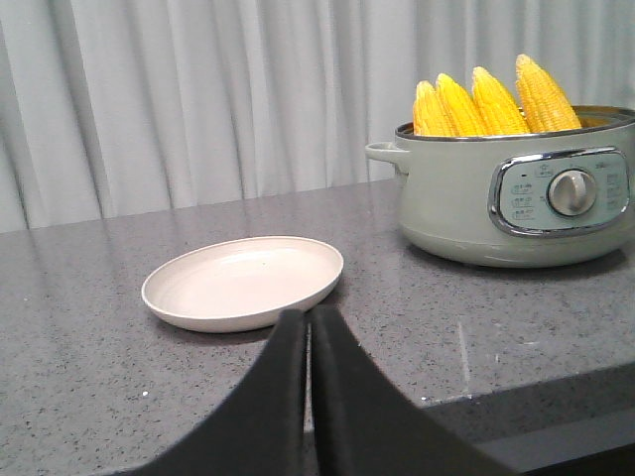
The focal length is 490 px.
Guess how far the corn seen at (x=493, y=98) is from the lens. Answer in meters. Close to 0.601 meters.
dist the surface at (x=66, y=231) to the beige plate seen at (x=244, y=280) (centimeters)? Close to 45.3 centimeters.
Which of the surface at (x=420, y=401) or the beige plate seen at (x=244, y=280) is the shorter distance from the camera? The surface at (x=420, y=401) is in front.
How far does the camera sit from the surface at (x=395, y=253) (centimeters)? Roughly 56.9 centimeters from the viewpoint.
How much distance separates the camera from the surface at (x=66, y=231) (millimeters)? It's roughly 825 millimeters from the lens.
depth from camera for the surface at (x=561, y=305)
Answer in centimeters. Around 41.3 centimeters.
